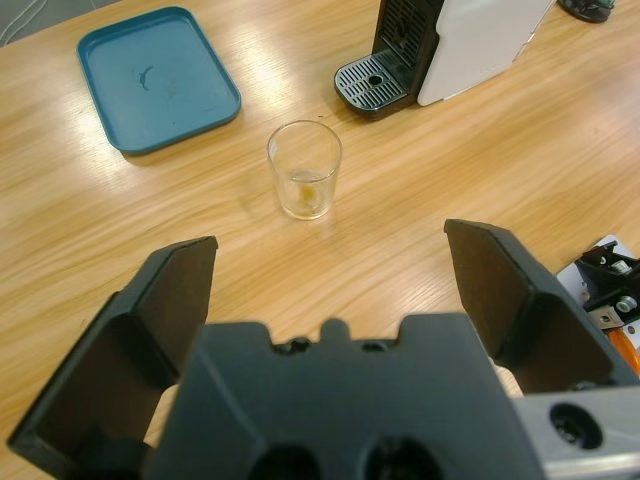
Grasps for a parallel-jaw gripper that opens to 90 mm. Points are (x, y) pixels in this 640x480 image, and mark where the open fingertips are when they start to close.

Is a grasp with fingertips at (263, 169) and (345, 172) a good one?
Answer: Yes

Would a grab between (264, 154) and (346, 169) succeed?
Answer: Yes

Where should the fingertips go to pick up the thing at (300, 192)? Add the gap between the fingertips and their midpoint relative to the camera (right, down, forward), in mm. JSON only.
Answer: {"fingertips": [[261, 161], [347, 161]], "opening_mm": 90, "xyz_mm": [-23, -104, 314]}

